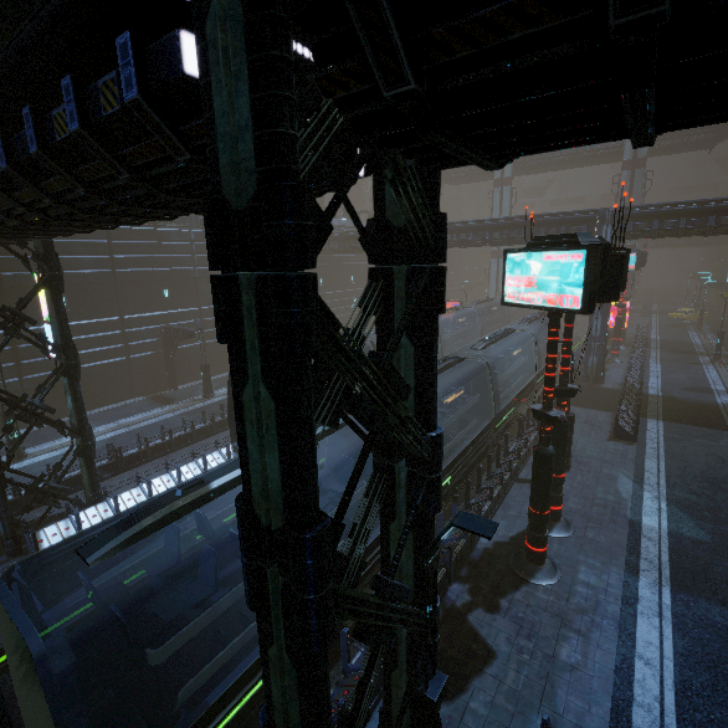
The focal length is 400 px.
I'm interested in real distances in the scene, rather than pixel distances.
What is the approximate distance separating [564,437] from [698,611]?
5.22 meters

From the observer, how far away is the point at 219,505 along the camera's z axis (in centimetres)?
1633

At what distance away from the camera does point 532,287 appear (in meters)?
10.1

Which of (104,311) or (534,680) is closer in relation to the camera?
(534,680)

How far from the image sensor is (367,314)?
18.0 ft

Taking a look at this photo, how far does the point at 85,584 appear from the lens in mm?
6766

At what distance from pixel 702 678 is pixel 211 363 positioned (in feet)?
107

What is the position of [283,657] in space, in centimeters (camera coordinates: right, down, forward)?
(-89, 326, 451)

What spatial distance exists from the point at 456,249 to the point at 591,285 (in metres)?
67.0

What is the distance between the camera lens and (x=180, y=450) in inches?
803

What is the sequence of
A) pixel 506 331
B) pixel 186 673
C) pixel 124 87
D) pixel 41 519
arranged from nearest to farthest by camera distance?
pixel 124 87 → pixel 186 673 → pixel 41 519 → pixel 506 331

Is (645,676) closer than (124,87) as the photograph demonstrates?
No

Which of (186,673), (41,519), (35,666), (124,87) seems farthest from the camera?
(41,519)

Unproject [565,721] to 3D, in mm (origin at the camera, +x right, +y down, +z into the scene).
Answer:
(4068, 7177, 8240)

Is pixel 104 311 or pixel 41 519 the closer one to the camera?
pixel 41 519

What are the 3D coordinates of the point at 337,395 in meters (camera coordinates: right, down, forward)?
(-0.35, 0.40, 5.20)

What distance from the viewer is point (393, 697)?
24.4 feet

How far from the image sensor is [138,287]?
28.0m

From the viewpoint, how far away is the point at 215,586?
710 centimetres

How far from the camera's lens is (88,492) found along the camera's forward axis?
15.3m

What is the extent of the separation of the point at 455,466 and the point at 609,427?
12.1m

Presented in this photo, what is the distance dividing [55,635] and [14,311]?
9.58 m

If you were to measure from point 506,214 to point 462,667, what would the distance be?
172 feet
